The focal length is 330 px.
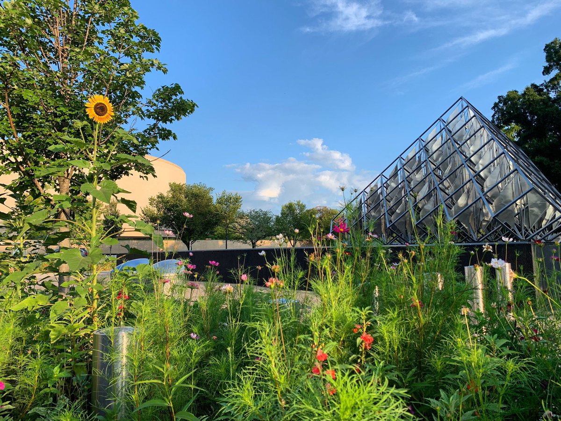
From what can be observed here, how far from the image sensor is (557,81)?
25.7 meters

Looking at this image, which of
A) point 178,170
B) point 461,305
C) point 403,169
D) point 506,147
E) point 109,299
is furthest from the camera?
point 178,170

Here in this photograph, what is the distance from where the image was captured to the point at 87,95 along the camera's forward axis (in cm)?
696

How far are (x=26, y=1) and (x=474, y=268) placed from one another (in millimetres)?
8472

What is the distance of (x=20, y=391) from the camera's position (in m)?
2.34

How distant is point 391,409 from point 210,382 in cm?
139

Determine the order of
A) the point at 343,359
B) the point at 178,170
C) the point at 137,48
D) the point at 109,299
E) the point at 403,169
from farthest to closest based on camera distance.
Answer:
1. the point at 178,170
2. the point at 403,169
3. the point at 137,48
4. the point at 109,299
5. the point at 343,359

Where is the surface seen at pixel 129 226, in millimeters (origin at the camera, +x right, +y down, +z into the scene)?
(-1300, 135, 2883)

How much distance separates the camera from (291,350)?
1.84 m

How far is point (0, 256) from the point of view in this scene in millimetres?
3531

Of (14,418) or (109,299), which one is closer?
(14,418)

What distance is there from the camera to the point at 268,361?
147 cm

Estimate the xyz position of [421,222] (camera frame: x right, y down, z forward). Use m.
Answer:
(7.76, 0.65, 18.33)

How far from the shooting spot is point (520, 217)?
14469 mm

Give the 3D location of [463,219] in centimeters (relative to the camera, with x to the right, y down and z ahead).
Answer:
(877, 41, 1598)

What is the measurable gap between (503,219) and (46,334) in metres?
16.4

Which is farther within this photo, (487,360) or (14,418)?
(14,418)

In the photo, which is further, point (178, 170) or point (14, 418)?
point (178, 170)

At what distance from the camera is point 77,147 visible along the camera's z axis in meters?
3.04

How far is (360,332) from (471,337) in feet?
1.95

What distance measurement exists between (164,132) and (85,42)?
2.32 m

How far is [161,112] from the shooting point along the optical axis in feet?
25.8

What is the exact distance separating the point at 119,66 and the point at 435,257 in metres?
7.11
